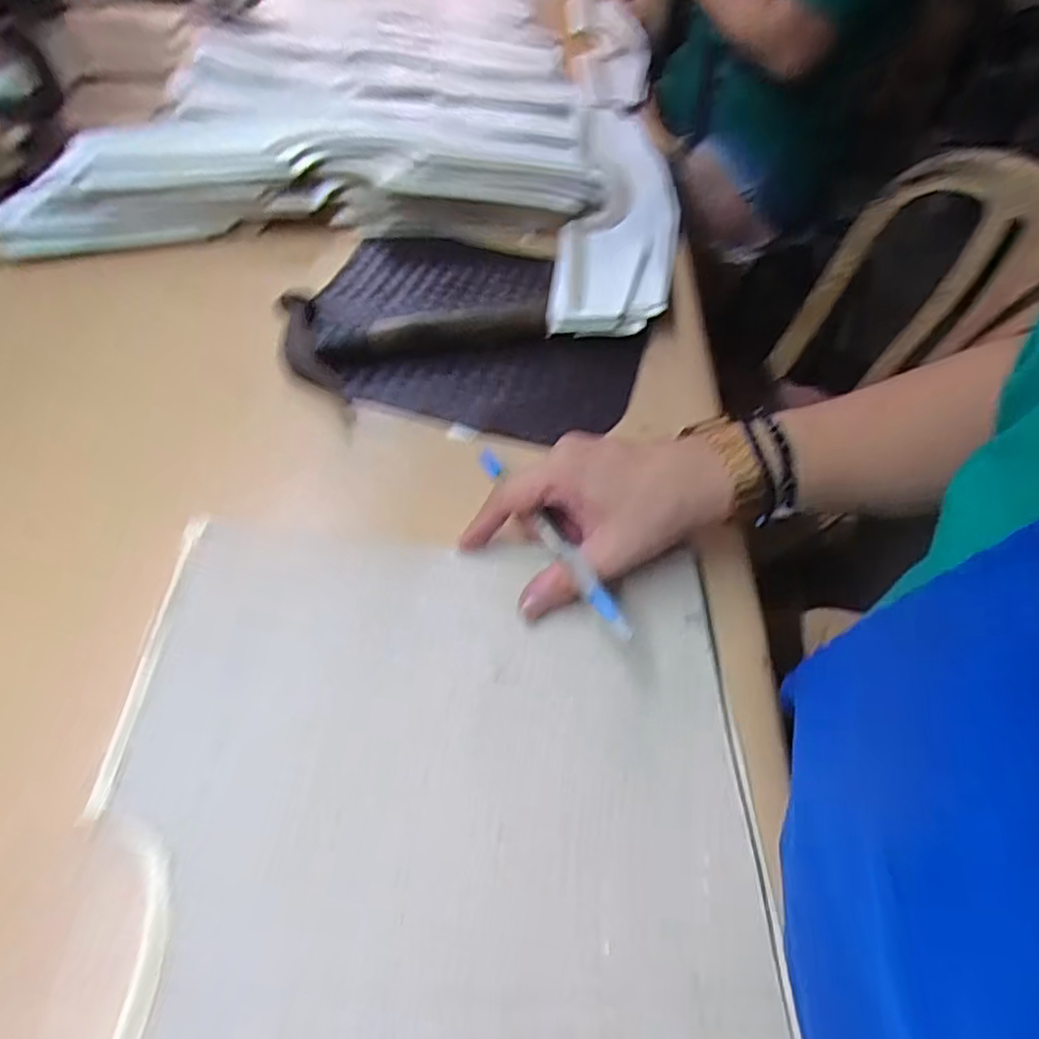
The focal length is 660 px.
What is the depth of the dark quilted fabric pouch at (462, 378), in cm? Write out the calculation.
Opposite edges: (281, 299), (638, 371)
Physical size ≈ 29.2 cm
Size in the image = √((638 − 281)² + (371 − 299)²) = 364 px
Distance = focal length × physical size / size in the image = 660 × 29.2 / 364 = 52.9 cm
